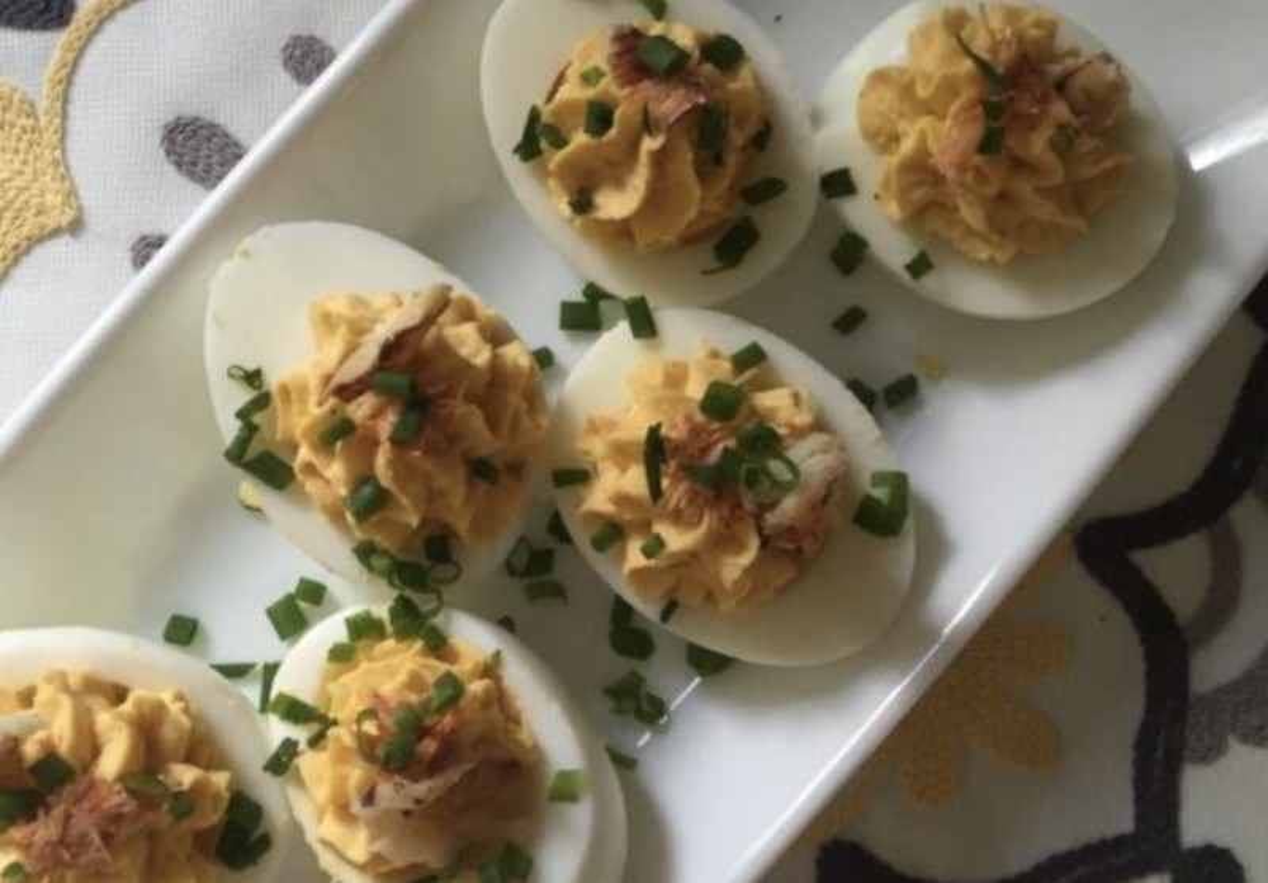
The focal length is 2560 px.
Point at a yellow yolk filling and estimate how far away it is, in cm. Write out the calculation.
Pixel: (450, 428)
Endpoints: (276, 390), (539, 447)
Size in pixels = sqrt((539 - 276)^2 + (447 - 390)^2) = 269 px
Physical size ≈ 3.6 cm
Depth = focal length * physical size / size in pixels = 2560 * 3.6 / 269 = 34.3 cm
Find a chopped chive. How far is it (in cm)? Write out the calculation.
Pixel: (653, 462)
Endpoints: (653, 424), (655, 503)
Size in pixels = sqrt((655 - 653)^2 + (503 - 424)^2) = 79 px
Physical size ≈ 1.1 cm
Depth = focal length * physical size / size in pixels = 2560 * 1.1 / 79 = 35.6 cm
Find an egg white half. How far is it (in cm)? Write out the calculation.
Pixel: (847, 554)
Endpoints: (609, 332), (872, 639)
Size in pixels = sqrt((872 - 609)^2 + (639 - 332)^2) = 404 px
Physical size ≈ 5.6 cm
Depth = focal length * physical size / size in pixels = 2560 * 5.6 / 404 = 35.5 cm
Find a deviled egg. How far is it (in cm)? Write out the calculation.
Pixel: (733, 490)
Endpoints: (584, 360), (885, 623)
Size in pixels = sqrt((885 - 584)^2 + (623 - 360)^2) = 400 px
Physical size ≈ 5.5 cm
Depth = focal length * physical size / size in pixels = 2560 * 5.5 / 400 = 35.2 cm
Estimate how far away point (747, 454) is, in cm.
34.4
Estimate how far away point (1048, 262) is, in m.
0.362
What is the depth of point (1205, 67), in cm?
37.4
